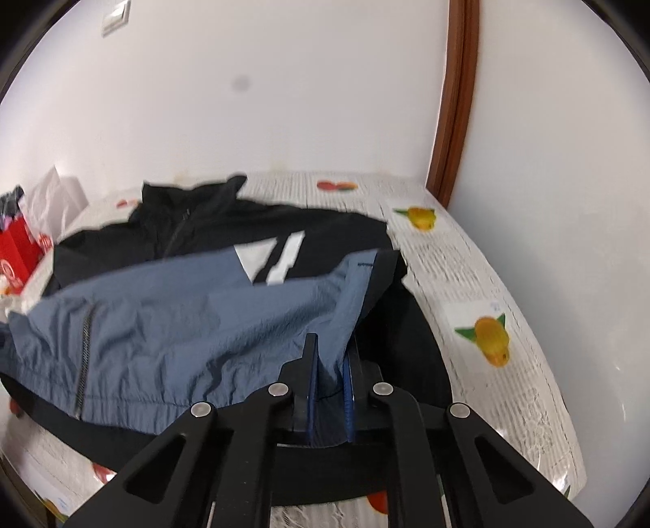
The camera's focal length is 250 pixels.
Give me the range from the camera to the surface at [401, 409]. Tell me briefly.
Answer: The depth of the surface at [401, 409] is 6.6 cm.
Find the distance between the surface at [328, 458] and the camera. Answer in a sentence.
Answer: The camera is separated from the surface at [328, 458] by 14.6 cm.
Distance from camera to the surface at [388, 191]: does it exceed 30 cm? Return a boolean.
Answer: true
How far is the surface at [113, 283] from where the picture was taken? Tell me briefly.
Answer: The depth of the surface at [113, 283] is 24.7 cm.
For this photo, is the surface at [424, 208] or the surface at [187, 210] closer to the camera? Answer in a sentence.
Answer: Comparing the surface at [424, 208] with the surface at [187, 210], the nearer to the camera is the surface at [187, 210].
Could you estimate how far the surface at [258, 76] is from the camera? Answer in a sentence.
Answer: The surface at [258, 76] lies at roughly 35.2 cm from the camera.
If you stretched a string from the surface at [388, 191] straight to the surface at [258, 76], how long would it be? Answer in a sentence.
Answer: The surface at [258, 76] lies at a distance from the surface at [388, 191] of about 35.3 cm.
